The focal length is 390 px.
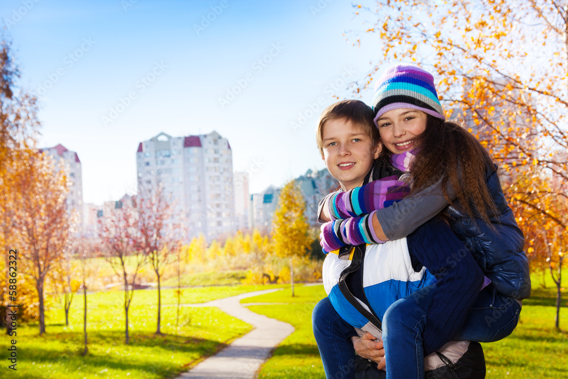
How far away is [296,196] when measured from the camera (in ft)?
71.9

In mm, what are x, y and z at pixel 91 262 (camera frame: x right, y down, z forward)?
(-10501, 4002, 21328)

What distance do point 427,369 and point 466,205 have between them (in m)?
0.76

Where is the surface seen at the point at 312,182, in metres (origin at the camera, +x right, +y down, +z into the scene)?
(3.92, -1.01, 53.41)

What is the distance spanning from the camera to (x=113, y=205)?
50.3 ft

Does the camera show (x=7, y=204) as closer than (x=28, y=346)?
No

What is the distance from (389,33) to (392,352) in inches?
242

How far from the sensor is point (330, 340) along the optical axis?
2.11 metres

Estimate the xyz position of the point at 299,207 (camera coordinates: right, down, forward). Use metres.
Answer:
(0.86, 1.00, 21.50)

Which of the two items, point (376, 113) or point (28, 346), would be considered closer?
point (376, 113)

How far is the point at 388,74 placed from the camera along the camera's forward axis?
7.41ft

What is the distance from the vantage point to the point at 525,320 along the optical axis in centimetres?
1279

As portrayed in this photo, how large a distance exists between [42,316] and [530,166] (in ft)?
46.4

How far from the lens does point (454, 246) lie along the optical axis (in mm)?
1739

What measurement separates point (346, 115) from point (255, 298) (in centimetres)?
2096

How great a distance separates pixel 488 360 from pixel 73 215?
48.3 ft

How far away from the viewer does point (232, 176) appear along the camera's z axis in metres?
73.8

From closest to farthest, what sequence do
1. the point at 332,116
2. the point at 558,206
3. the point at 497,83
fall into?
the point at 332,116 < the point at 497,83 < the point at 558,206

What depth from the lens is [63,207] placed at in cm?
1430

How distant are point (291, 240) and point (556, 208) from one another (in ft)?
46.5

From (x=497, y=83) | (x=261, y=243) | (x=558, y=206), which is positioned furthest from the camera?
(x=261, y=243)

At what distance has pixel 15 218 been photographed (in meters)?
13.0

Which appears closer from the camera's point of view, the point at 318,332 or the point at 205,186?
the point at 318,332
